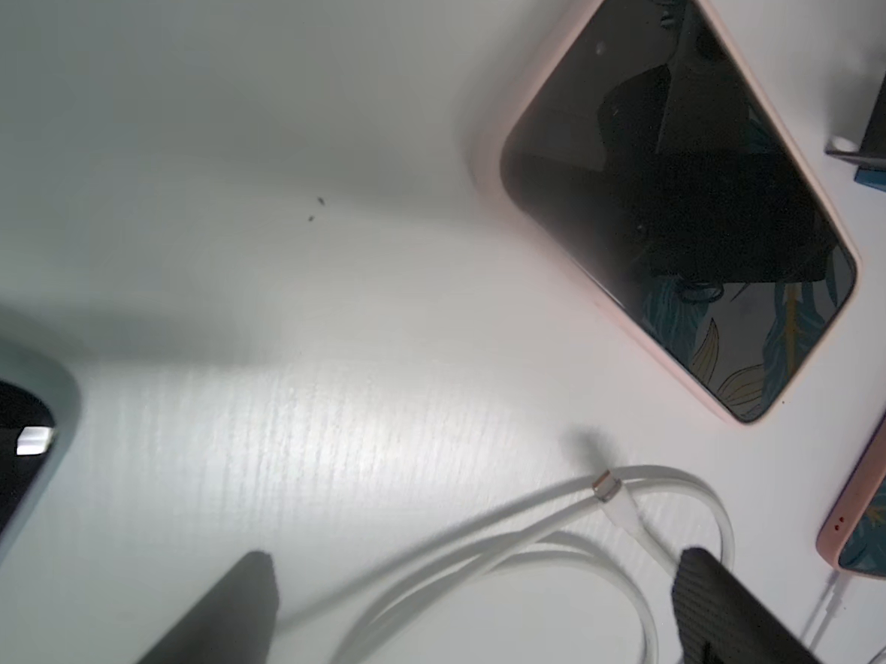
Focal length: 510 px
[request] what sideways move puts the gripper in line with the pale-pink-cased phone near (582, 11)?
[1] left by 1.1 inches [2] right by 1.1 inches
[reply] [2] right by 1.1 inches
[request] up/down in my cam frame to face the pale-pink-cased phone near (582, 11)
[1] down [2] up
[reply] [2] up
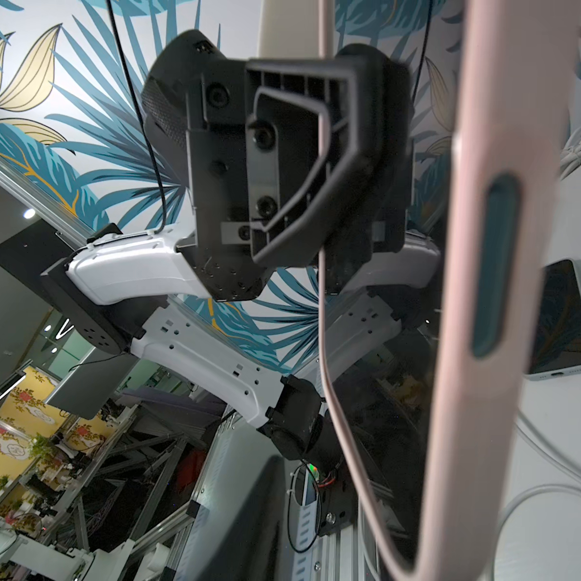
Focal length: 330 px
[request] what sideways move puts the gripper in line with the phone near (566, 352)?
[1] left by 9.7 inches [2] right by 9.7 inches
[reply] [2] right by 9.7 inches
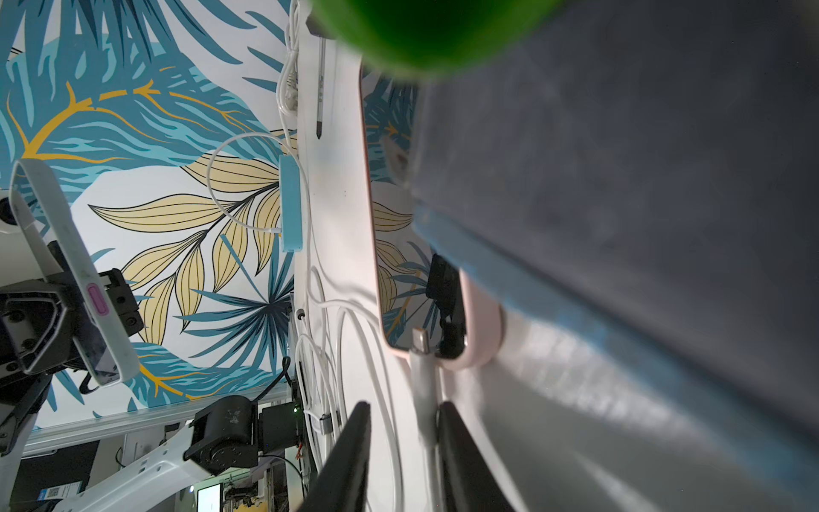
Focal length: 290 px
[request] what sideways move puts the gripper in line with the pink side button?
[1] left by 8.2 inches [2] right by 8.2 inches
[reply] [1] left by 8.2 inches
